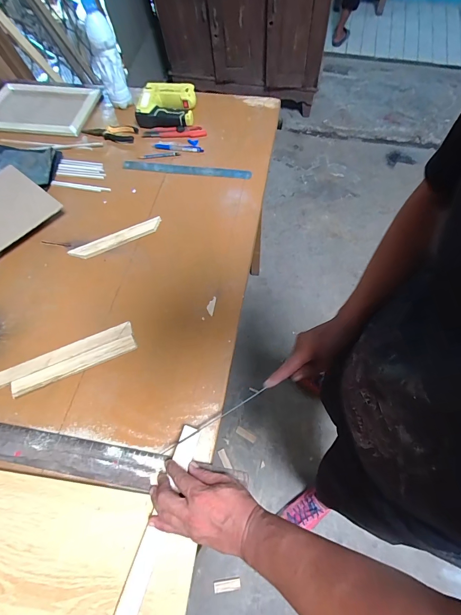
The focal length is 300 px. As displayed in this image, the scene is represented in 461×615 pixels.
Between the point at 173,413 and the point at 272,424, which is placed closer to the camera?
the point at 173,413

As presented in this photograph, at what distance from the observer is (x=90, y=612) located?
15.67 inches

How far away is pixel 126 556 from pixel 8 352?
1.286 ft

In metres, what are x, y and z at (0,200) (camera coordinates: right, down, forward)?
(-0.462, -0.217, 0.638)

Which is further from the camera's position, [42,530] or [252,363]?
[252,363]

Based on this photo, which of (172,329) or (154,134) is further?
(154,134)

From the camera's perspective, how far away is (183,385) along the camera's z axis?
20.96 inches

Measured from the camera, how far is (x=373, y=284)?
46.2 cm

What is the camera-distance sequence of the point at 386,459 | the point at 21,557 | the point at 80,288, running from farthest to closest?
the point at 80,288
the point at 21,557
the point at 386,459

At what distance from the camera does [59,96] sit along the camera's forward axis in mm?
903

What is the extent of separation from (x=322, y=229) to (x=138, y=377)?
1412mm

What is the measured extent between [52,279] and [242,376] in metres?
0.869

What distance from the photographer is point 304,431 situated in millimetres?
1222

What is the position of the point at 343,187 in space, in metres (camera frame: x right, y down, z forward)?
(0.685, -0.722, 1.784)

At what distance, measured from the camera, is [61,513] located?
0.446 metres

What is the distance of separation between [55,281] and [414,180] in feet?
6.363

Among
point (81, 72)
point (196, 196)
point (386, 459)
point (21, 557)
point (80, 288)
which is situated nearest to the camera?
point (386, 459)

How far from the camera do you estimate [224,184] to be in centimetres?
74.4

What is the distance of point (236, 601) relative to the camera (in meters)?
1.026

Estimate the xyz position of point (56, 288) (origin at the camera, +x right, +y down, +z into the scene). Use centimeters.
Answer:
(-34.7, -4.0, 63.1)

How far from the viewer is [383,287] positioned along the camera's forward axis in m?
0.446

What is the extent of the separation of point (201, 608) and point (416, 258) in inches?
49.46

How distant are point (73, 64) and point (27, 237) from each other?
2.573ft
